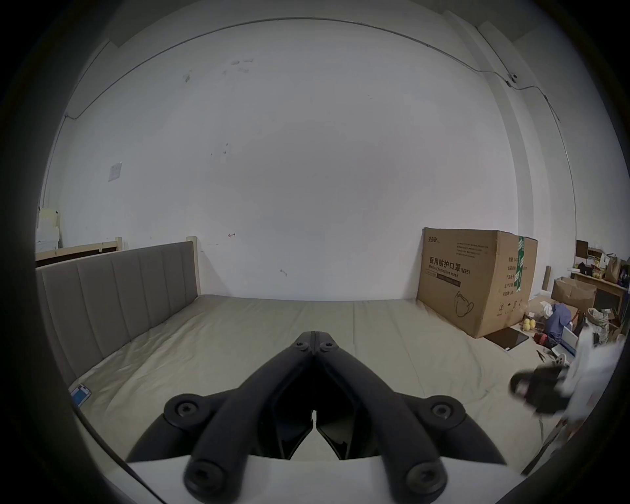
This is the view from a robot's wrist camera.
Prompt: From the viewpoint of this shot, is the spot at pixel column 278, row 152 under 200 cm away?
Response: yes

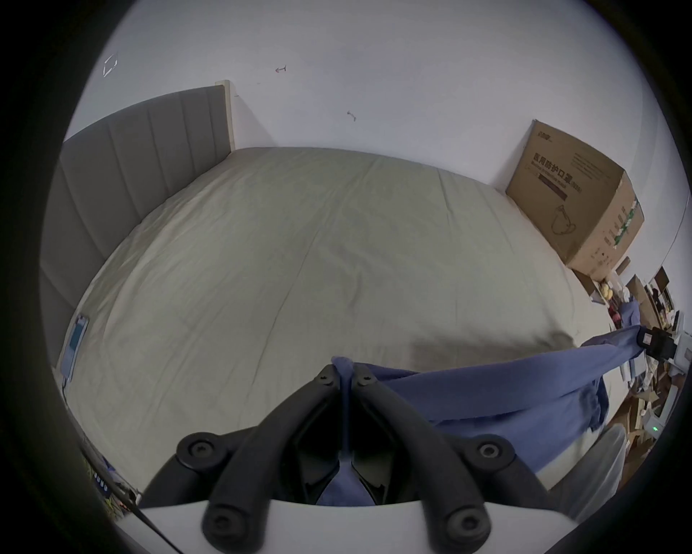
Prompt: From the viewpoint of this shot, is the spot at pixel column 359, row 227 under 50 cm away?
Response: yes

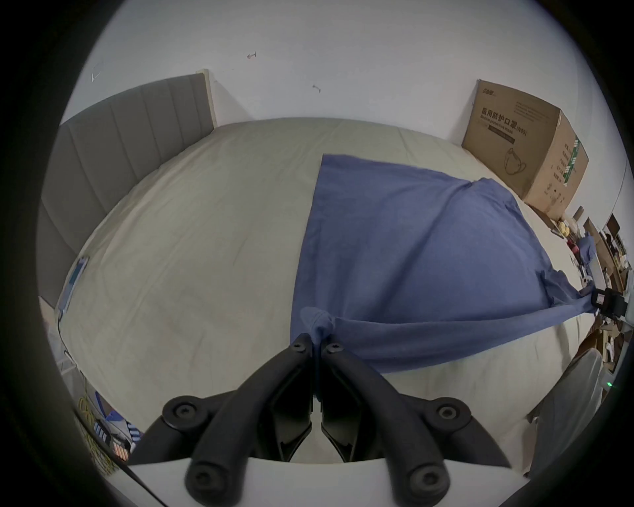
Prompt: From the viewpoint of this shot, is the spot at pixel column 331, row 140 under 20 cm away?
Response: no

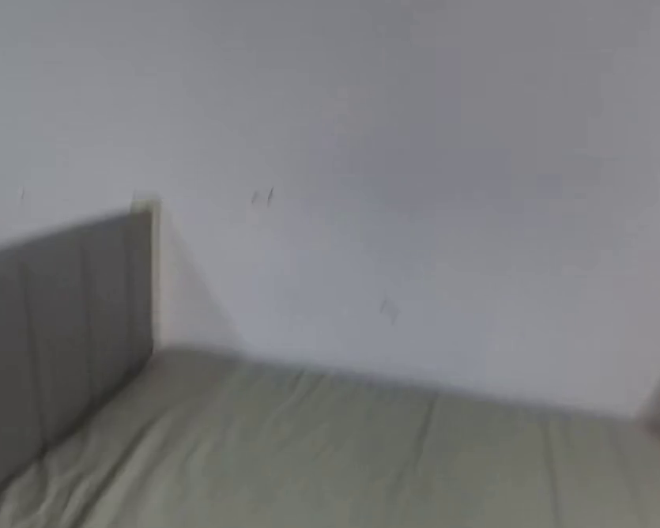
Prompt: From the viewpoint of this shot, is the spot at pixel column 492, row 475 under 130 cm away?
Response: yes

